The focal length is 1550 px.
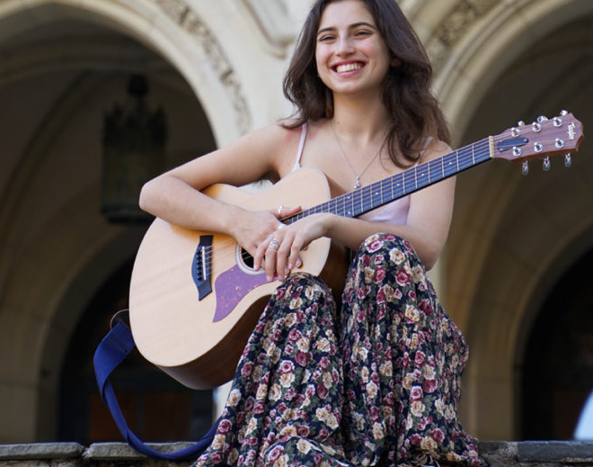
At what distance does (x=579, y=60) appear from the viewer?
28.9 feet

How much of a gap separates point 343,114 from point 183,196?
1.43 feet

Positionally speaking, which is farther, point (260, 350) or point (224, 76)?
point (224, 76)

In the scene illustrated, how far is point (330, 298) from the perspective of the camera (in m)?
3.27

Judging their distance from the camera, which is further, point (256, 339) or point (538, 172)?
point (538, 172)

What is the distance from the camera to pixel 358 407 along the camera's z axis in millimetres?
3198

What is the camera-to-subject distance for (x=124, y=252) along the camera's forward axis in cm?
1035

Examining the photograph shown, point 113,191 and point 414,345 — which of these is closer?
point 414,345

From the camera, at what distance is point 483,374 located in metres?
9.41

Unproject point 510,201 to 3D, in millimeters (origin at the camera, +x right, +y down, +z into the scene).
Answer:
(1280, -193, 9301)

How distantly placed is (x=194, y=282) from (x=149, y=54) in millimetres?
5614

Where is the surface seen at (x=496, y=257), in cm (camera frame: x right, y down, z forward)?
(123, 15, 959)

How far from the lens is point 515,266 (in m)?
9.60

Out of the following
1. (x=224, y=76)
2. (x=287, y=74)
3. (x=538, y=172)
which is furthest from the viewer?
(x=538, y=172)

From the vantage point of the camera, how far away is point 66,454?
3.57 m

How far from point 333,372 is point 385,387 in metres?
0.11

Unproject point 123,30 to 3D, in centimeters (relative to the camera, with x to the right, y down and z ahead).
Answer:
(-82, -97, 738)

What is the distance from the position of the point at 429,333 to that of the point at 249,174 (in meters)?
0.77

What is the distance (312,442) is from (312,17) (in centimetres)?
112

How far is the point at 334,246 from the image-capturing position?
11.2 ft

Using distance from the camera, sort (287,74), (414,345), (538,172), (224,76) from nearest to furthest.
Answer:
(414,345) < (287,74) < (224,76) < (538,172)

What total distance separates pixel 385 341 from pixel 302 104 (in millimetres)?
833

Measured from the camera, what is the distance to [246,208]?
11.9ft
